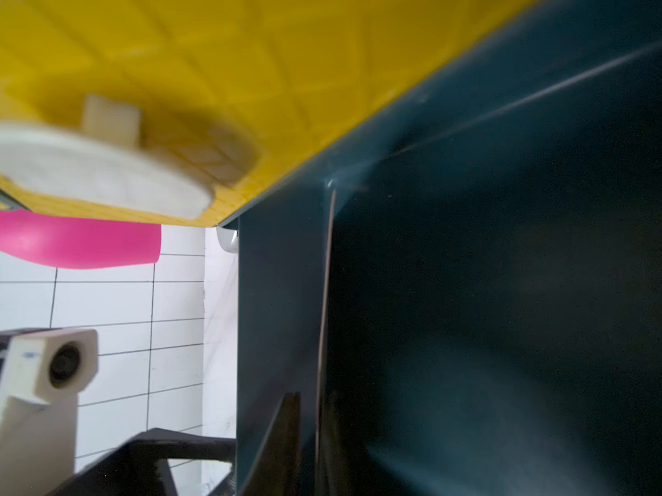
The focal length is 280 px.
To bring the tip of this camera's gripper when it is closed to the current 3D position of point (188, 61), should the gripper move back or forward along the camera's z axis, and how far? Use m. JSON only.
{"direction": "back", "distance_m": 0.054}

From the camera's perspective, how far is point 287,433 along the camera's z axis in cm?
7.2

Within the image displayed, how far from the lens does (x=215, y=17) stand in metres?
0.036

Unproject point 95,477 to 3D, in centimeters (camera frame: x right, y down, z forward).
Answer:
(-12.7, 11.5, 14.0)

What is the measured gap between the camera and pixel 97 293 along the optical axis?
1.772 feet

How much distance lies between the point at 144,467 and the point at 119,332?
1.655 feet

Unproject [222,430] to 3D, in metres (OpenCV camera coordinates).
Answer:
(-0.162, 0.251, 0.399)

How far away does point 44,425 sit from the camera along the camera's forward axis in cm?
13.2

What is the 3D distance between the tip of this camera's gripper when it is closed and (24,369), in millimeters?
142

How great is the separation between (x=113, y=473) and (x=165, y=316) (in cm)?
51.7

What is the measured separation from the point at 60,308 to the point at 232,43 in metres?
0.705

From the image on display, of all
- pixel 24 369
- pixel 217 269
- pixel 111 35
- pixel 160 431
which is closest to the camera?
pixel 111 35

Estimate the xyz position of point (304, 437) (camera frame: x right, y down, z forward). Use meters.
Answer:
(-0.016, 0.101, 0.157)

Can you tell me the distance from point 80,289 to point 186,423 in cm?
34.2

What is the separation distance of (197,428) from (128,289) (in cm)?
32.2

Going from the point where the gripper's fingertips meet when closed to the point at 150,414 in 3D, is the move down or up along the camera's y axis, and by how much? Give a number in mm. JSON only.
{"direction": "down", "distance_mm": 272}

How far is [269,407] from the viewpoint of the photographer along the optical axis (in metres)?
0.150

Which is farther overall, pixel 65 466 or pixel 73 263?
pixel 73 263

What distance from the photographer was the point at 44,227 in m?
0.180

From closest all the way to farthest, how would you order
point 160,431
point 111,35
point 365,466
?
1. point 111,35
2. point 365,466
3. point 160,431

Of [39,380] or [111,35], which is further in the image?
[39,380]

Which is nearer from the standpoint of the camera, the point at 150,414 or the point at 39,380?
the point at 39,380

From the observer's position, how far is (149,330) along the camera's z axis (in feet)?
1.898

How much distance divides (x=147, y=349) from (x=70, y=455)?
500 mm

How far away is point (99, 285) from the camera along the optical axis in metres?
0.544

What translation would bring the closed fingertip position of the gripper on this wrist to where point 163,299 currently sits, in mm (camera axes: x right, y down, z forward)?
(-377, 58, 511)

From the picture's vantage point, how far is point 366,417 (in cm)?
14.1
